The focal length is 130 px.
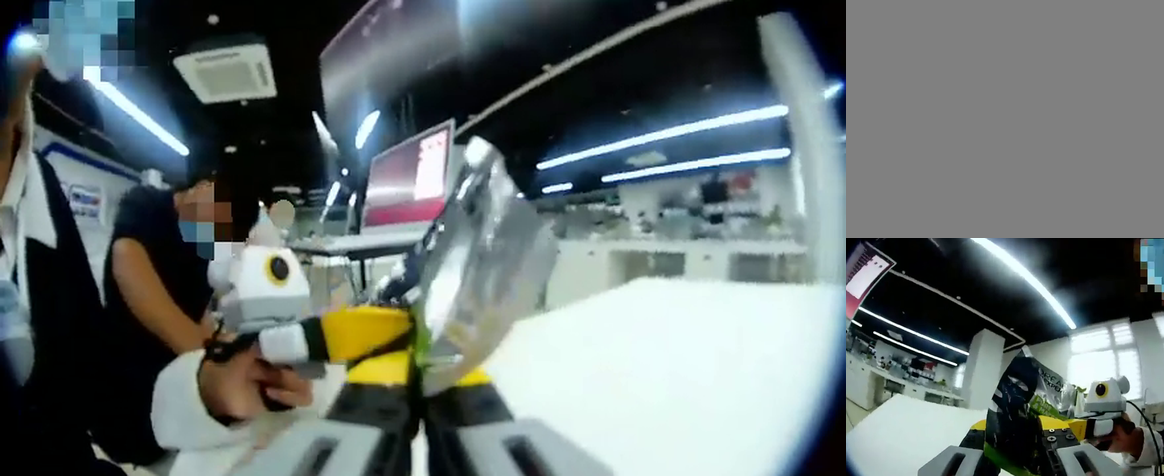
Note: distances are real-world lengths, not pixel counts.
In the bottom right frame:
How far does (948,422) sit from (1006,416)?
0.49 metres

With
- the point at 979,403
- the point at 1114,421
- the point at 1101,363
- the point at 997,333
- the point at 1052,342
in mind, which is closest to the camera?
the point at 1114,421

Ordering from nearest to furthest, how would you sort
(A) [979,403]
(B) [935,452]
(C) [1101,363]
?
(B) [935,452]
(C) [1101,363]
(A) [979,403]

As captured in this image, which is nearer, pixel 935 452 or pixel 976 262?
pixel 935 452

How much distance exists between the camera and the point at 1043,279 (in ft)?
5.89

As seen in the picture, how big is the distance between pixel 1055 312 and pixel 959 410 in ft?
8.22

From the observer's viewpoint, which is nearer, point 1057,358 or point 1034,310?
point 1034,310

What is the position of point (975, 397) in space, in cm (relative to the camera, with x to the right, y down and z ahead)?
(-67.9, 90.2, 267.5)

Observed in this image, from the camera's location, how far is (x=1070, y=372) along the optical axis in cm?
248.5

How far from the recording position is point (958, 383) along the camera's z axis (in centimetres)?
498.4

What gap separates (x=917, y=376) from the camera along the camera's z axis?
3.83m

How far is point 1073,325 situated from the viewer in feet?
7.72

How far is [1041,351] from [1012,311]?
1.38m

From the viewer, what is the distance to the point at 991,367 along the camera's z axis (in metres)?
3.10

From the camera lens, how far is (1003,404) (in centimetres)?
10.3

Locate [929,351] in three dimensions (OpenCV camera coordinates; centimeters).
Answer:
(-349.7, -24.9, 496.7)

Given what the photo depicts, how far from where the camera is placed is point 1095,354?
2.15m

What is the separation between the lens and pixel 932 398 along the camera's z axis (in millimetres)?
2414

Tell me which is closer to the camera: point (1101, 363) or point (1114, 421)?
point (1114, 421)

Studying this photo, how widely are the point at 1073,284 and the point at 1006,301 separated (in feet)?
4.46

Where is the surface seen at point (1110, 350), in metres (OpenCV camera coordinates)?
(2.147, -0.149, 1.907)

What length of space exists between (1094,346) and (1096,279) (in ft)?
4.70

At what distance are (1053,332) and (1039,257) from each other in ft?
6.46
